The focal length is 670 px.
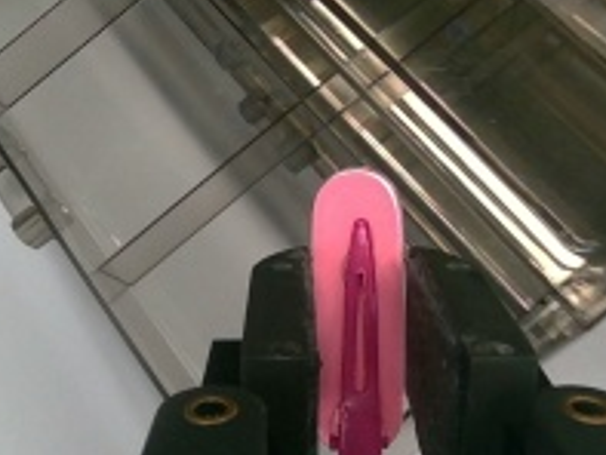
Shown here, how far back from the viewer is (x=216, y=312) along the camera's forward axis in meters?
0.24

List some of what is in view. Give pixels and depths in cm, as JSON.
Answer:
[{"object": "pink clip", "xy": [358, 318], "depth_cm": 9.5}]

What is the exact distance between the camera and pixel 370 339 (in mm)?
95

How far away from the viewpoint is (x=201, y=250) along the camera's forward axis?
25.1 centimetres

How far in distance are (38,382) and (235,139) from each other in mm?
118

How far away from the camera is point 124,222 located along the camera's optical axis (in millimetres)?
261

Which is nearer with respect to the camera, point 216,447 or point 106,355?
point 216,447

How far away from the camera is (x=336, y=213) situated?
9.7 cm

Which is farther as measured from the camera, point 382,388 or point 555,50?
point 555,50

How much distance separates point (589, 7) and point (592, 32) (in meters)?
0.01

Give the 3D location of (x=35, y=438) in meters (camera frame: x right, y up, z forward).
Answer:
(-0.097, -0.076, 0.237)

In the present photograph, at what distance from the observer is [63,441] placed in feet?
0.77

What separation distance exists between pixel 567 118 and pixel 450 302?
0.593ft

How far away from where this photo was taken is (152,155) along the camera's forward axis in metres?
0.27

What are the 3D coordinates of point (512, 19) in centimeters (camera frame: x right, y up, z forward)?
(7.9, 7.8, 25.8)

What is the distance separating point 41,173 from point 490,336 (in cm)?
24.0

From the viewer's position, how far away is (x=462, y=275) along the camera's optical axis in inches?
3.67
